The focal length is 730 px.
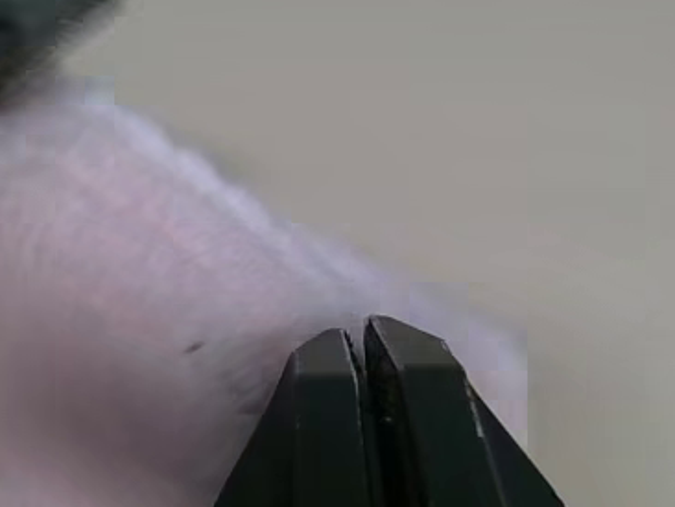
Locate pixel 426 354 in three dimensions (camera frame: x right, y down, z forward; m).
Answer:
(0.010, 0.011, 0.081)

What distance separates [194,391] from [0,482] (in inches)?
1.00

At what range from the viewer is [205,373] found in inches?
3.73

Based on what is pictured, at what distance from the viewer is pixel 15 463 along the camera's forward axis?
0.267ft

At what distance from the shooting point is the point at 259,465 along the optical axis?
0.070m

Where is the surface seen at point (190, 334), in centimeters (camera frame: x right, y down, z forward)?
(-2.0, 1.1, 9.8)

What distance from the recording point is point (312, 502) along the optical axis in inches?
2.40

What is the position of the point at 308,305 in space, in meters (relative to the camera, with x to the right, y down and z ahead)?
(-0.004, 0.008, 0.106)

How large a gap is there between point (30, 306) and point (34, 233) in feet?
0.039

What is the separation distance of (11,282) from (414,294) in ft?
0.198

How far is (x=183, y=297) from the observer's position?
0.334 ft

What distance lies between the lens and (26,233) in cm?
10.0

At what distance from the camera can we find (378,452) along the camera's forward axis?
74 mm

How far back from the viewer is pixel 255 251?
110 mm

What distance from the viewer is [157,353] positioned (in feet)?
0.313
